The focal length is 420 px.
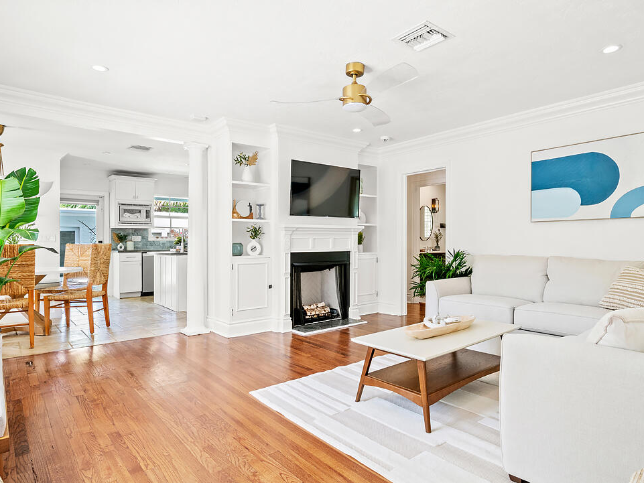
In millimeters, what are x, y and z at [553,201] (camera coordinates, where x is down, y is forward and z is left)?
(-400, 4199, -2346)

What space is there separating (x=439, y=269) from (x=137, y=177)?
19.2 ft

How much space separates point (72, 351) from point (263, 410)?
2443mm

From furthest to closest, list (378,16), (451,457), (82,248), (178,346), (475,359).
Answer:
(82,248) → (178,346) → (475,359) → (378,16) → (451,457)

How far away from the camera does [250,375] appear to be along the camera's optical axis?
3303 millimetres

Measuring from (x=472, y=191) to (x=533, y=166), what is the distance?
772 mm

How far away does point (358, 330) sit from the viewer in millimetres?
4913

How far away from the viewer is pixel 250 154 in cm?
517

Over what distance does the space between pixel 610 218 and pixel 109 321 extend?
558cm

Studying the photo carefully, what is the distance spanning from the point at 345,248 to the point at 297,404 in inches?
120

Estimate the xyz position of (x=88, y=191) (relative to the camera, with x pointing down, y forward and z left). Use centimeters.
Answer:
(-88, 766, 415)

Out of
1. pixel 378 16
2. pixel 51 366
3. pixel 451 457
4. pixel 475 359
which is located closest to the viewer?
pixel 451 457

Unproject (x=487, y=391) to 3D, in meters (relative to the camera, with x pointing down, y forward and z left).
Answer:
(1.03, 2.85, -1.13)

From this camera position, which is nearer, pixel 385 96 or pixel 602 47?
pixel 602 47

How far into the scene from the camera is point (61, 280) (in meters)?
7.59

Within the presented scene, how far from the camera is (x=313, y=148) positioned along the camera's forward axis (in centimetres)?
526

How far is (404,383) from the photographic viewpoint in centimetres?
250

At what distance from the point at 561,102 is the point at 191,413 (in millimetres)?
4140

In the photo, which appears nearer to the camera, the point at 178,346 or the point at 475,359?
the point at 475,359

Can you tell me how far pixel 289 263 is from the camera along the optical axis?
197 inches

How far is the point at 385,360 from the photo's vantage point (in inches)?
141

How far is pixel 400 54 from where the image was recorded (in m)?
2.97

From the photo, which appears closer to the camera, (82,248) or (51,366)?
(51,366)
